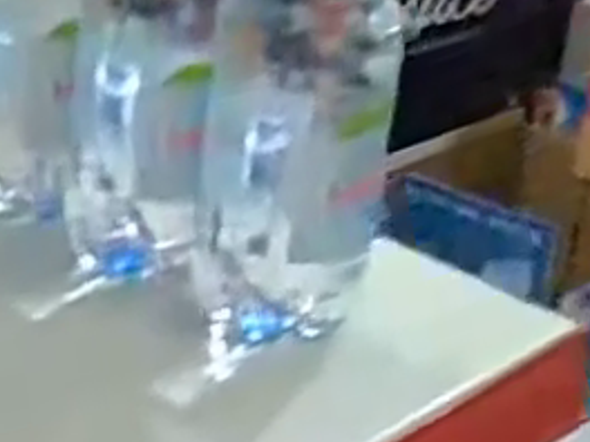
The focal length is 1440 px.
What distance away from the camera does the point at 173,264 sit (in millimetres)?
565

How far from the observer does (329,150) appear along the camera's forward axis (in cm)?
50.0

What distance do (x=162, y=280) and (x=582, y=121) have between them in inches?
60.41

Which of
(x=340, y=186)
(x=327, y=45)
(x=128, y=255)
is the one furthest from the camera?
(x=128, y=255)

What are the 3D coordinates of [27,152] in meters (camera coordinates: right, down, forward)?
(-0.107, -0.027, 0.573)

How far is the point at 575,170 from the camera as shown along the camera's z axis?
2055mm

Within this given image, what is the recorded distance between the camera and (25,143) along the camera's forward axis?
572mm

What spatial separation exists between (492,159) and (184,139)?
5.931 feet

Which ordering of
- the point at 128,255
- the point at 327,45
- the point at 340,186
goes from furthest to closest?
the point at 128,255, the point at 340,186, the point at 327,45

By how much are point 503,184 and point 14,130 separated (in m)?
1.773

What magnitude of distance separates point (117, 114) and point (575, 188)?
1.605 meters

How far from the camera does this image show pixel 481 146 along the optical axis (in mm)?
2343

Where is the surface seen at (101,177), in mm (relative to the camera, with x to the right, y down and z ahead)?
(-75, -17, 552)

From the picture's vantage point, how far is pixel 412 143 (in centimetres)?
253.4

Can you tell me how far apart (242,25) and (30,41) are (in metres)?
0.103

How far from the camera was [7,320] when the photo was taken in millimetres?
535

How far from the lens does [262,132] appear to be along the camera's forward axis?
50.3 centimetres

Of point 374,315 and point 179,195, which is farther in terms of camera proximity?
point 374,315

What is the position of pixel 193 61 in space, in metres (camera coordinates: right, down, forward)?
(-0.037, -0.058, 0.518)

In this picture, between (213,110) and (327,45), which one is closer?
(327,45)

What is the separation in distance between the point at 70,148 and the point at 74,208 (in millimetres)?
24

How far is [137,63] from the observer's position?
527 millimetres
